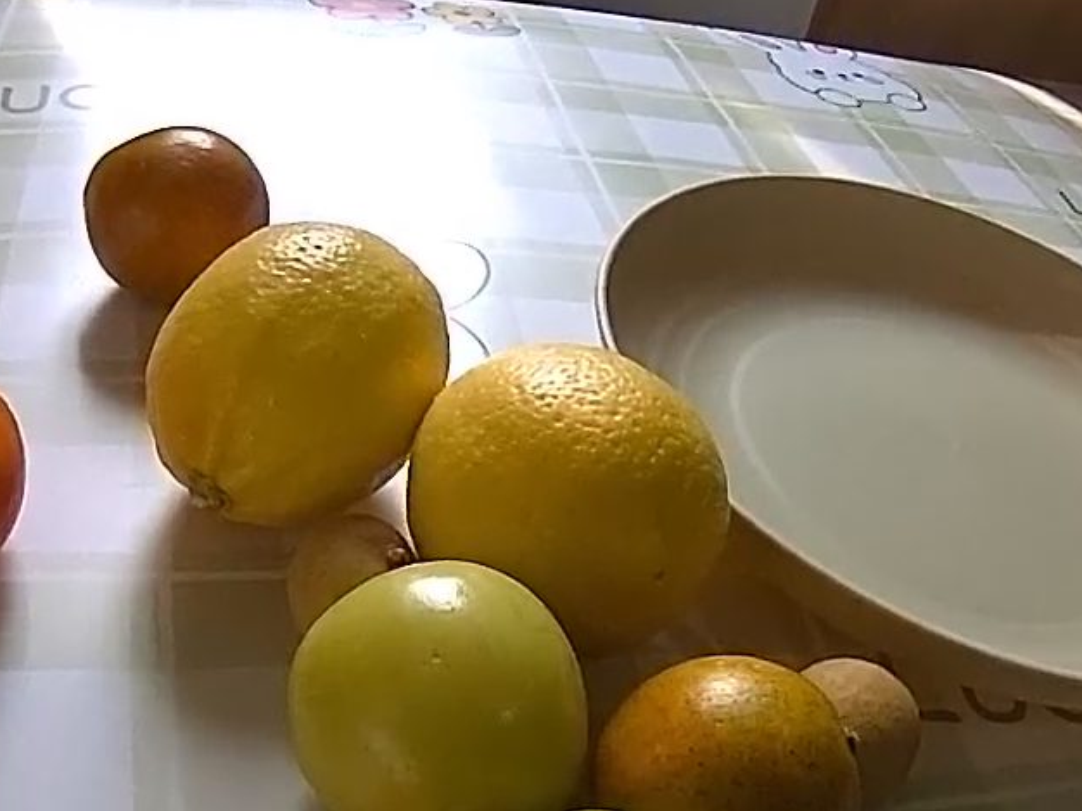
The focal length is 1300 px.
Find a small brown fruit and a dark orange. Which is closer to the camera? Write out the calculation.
Small brown fruit: pixel (870, 720), depth ≈ 21.8 cm
Dark orange: pixel (173, 210), depth ≈ 27.0 cm
Depths: 21.8 < 27.0
Answer: small brown fruit
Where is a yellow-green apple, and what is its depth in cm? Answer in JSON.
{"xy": [438, 711], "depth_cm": 18.3}
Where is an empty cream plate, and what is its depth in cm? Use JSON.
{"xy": [965, 434], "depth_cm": 32.1}
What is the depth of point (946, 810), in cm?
24.1
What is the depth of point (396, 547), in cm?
22.0
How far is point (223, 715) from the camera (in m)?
0.216
